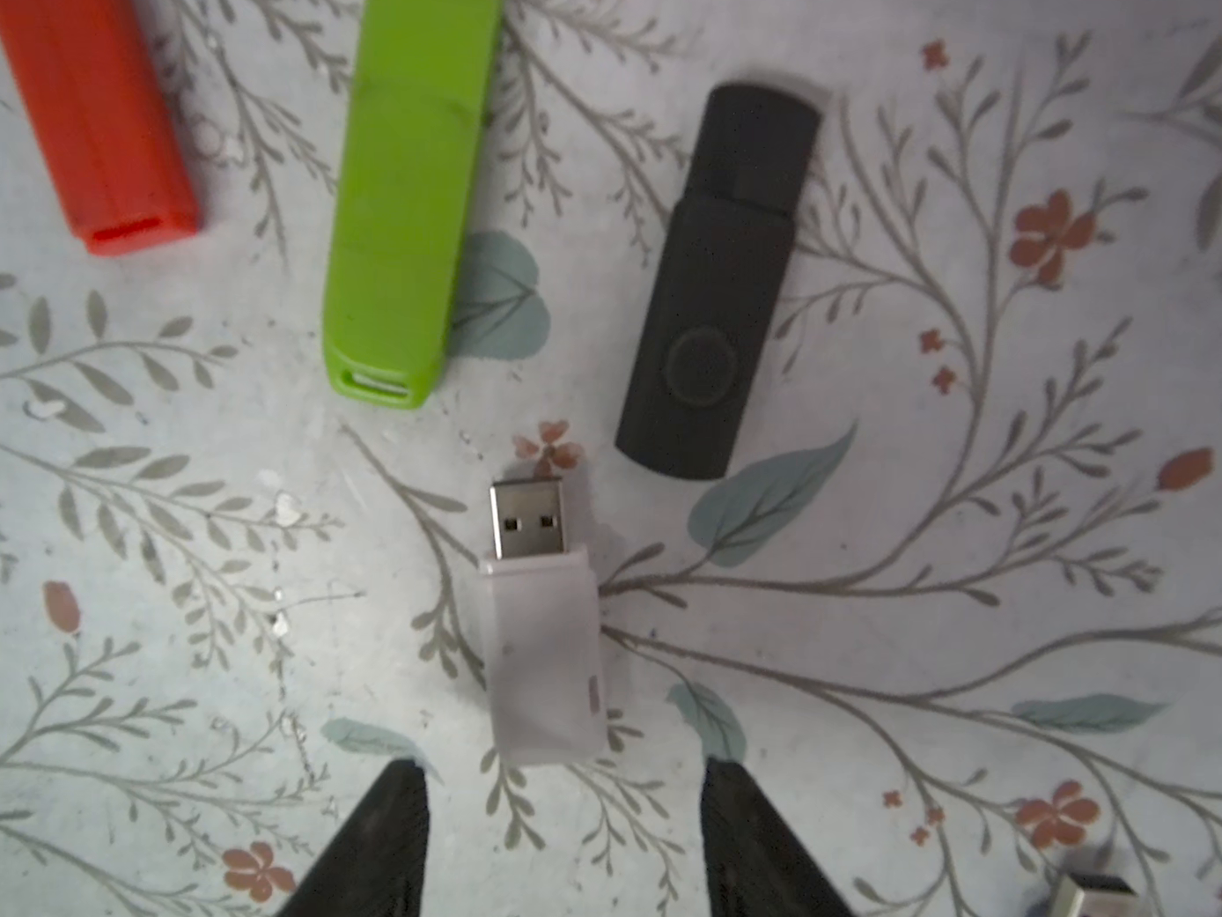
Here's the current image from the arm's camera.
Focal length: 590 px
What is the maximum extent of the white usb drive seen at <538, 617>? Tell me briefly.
Looks like 4.9 cm.
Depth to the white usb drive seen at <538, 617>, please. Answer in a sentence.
I'd estimate 10.1 cm.
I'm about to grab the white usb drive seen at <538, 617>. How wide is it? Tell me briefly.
Looks like 2.0 cm.
